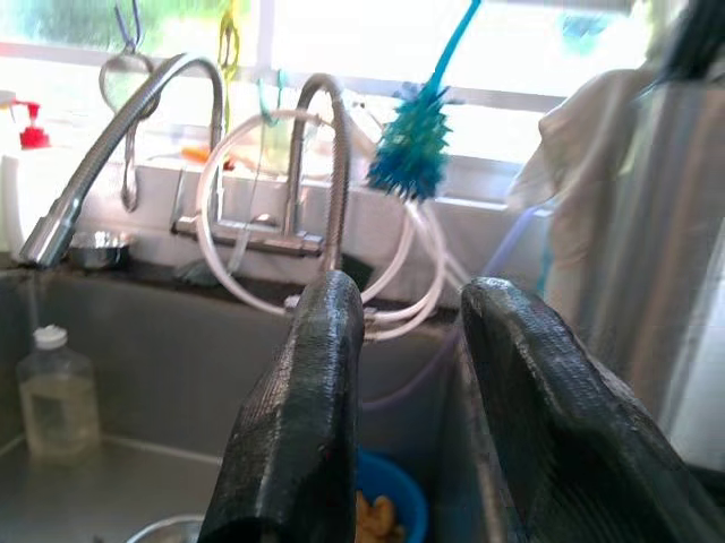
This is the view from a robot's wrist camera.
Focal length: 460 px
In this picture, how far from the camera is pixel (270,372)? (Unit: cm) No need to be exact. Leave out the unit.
7

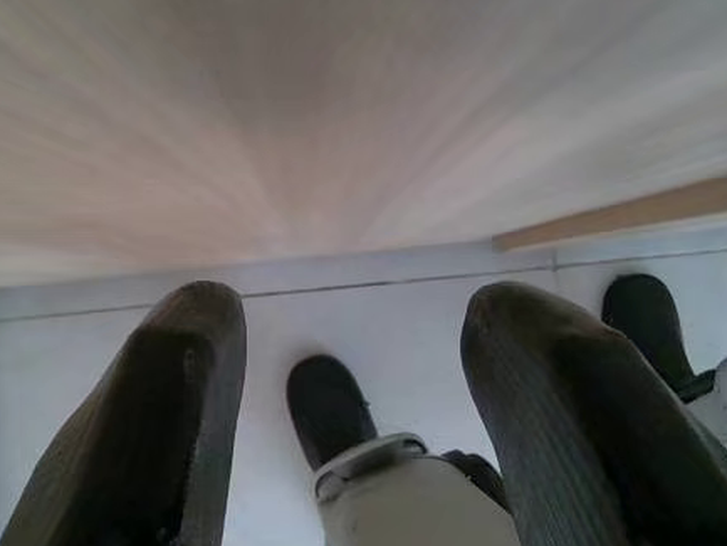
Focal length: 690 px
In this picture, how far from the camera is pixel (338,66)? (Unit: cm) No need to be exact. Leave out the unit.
9

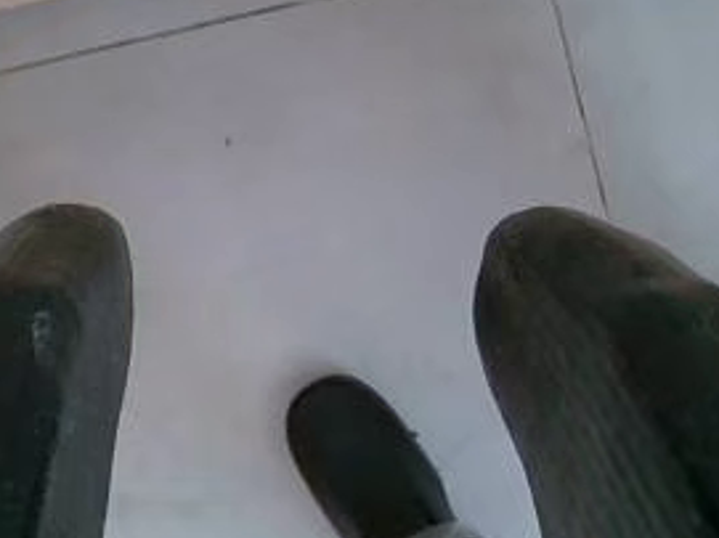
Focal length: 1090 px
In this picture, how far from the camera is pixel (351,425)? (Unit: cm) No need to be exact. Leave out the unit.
69

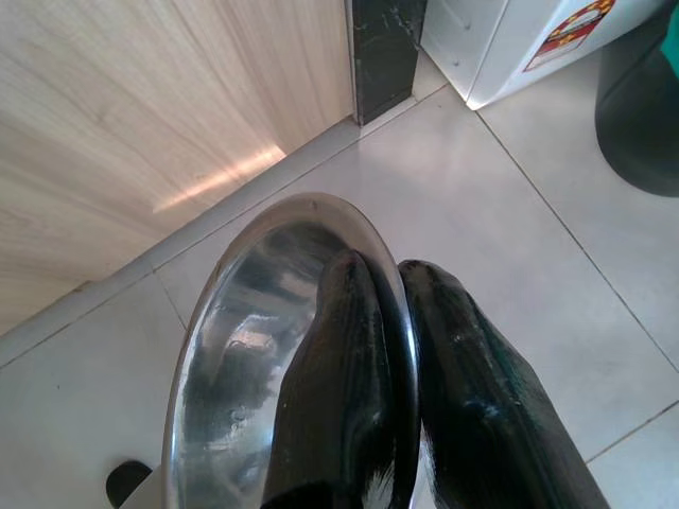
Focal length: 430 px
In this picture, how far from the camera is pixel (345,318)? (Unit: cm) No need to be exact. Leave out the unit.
7

